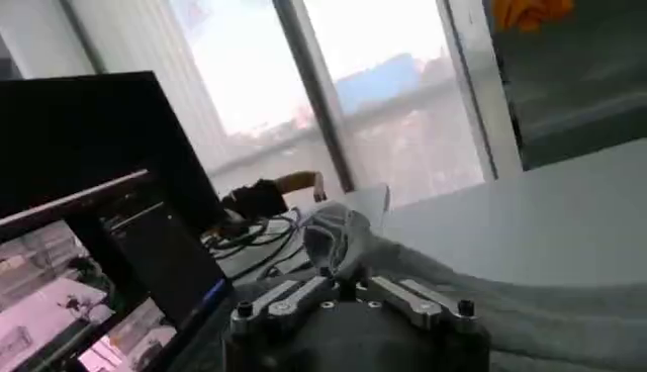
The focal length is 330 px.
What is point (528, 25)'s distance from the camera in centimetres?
94.2

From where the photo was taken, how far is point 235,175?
80.61 inches

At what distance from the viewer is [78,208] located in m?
0.39

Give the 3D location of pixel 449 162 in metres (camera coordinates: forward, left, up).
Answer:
(1.673, -0.627, 0.139)

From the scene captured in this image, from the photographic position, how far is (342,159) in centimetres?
182.4

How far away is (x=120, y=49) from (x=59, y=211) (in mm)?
2034

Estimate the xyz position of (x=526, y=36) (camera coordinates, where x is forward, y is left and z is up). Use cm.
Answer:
(126.0, -76.8, 58.3)

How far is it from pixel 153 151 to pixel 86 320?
1.026ft

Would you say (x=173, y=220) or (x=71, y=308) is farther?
(x=173, y=220)

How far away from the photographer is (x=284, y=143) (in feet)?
6.25

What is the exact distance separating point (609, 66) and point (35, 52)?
3.07 meters

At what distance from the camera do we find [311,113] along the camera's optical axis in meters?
1.81

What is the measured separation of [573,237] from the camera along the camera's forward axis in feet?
1.15

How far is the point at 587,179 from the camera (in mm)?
454

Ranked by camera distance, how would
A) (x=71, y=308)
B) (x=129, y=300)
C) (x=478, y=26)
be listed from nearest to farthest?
(x=71, y=308)
(x=129, y=300)
(x=478, y=26)

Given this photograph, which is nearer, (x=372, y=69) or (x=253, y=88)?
(x=372, y=69)

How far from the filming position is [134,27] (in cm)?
190.5

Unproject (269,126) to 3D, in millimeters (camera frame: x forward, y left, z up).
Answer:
(1899, 314, 359)

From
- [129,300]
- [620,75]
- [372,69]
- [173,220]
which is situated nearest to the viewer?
[129,300]

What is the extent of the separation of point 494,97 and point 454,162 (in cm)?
65.6

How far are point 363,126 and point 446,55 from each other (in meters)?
0.51

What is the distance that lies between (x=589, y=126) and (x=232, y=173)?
177.2 cm

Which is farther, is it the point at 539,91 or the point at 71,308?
the point at 539,91
